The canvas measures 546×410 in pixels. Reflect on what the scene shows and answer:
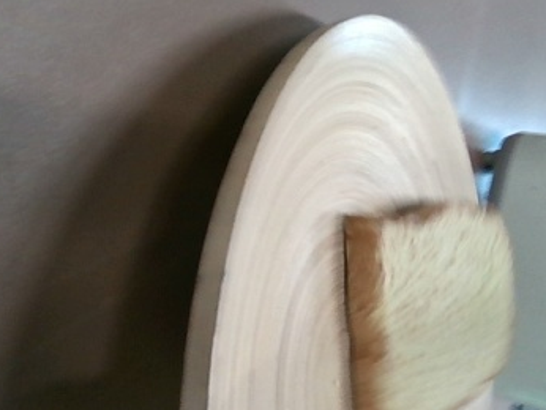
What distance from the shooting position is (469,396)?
363 mm

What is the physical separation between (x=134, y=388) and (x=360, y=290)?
0.397ft

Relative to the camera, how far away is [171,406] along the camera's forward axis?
0.690 feet

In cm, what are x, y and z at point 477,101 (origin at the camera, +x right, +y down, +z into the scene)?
(16.3, -8.2, 50.8)

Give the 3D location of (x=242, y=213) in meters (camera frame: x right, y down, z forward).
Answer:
(-0.008, 0.003, 0.164)

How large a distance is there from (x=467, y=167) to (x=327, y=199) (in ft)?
0.48

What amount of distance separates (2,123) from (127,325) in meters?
0.07

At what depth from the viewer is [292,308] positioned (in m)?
0.24

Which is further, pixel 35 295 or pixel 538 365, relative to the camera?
pixel 538 365

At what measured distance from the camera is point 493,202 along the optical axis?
1.837ft

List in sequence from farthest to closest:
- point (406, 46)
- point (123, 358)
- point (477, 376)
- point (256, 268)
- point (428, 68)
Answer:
point (477, 376) → point (428, 68) → point (406, 46) → point (256, 268) → point (123, 358)

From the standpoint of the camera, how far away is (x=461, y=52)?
444mm

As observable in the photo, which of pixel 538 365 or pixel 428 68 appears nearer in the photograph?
pixel 428 68

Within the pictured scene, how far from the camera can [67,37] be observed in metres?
0.15

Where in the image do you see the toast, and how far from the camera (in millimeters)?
[428,320], 310 millimeters

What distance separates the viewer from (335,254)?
0.884 feet

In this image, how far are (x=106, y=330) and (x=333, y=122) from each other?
4.83 inches

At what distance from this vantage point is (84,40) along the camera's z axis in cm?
15.5
